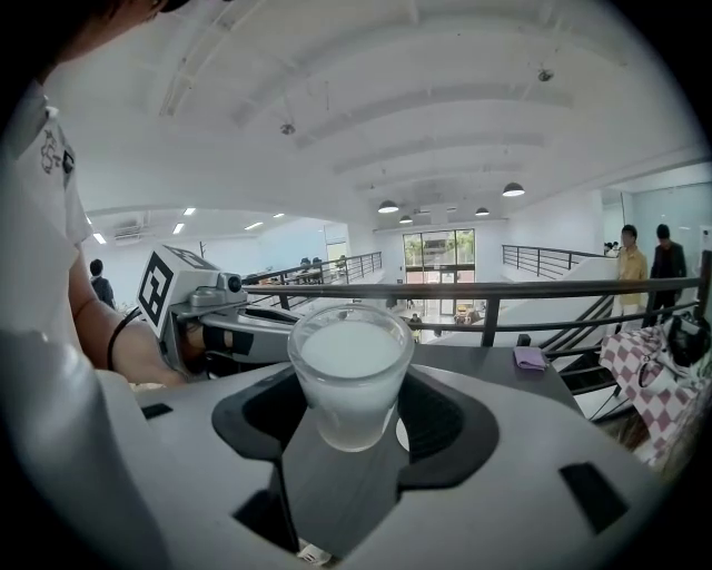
Input: Please tell me the depth of the surface at (385, 291) as seen from the camera. Give it in metres. Round it.
Output: 0.9m.
Input: Please tell me the depth of the surface at (416, 160) as seen from the camera. Give it in metres. Round it.
Output: 4.0m.
Input: Please tell me the depth of the surface at (327, 163) as seen from the camera. Give it in metres. Round it.
Output: 4.0m.
Input: Please tell me the depth of the surface at (439, 216) as seen from the camera. Give it in metres. Round it.
Output: 6.2m.
Input: Please tell me the depth of the surface at (435, 135) as seen from the camera. Give it in metres. Round it.
Output: 2.9m.
Input: Please tell me the depth of the surface at (318, 163) as seen from the camera. Give it in metres. Round it.
Output: 3.8m.
